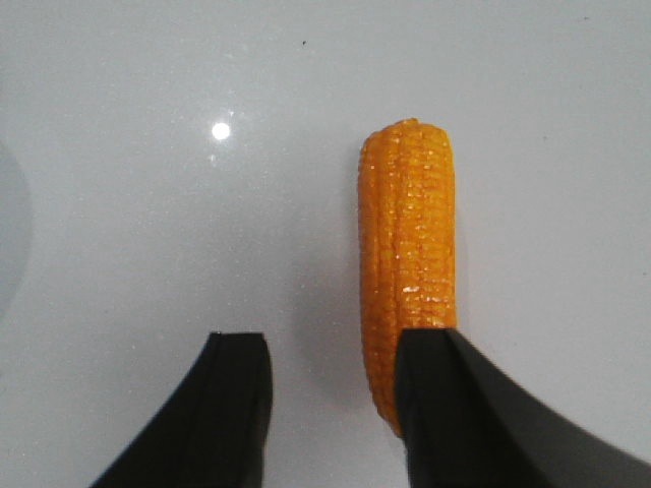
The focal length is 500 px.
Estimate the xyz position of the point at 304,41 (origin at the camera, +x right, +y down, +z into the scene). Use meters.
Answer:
(-0.010, -0.111, 0.291)

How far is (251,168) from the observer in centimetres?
26.5

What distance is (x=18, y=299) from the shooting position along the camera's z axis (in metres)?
0.244

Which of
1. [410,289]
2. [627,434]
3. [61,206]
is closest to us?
[410,289]

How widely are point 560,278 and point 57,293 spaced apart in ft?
0.800

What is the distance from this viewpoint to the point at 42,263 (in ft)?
0.819

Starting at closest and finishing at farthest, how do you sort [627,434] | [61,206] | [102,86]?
[627,434]
[61,206]
[102,86]

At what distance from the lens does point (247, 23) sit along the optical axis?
0.971 feet

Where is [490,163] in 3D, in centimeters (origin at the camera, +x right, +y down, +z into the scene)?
(8.9, -3.6, 26.4)

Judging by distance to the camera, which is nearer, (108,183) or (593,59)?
(108,183)

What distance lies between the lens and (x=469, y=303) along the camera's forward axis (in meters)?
0.241

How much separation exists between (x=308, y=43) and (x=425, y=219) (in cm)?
14.3

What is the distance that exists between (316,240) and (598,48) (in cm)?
19.6

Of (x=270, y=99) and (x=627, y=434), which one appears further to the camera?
(x=270, y=99)

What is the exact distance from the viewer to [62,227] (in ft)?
0.838

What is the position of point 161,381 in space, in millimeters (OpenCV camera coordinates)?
(-74, 69, 231)

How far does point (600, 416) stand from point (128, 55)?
0.305m

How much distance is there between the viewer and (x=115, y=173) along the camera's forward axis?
265 mm

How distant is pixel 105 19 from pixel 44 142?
8.4 centimetres

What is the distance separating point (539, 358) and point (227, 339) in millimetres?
179

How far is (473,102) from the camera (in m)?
0.276

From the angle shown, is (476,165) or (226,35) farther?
(226,35)

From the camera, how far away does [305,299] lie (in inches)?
9.55
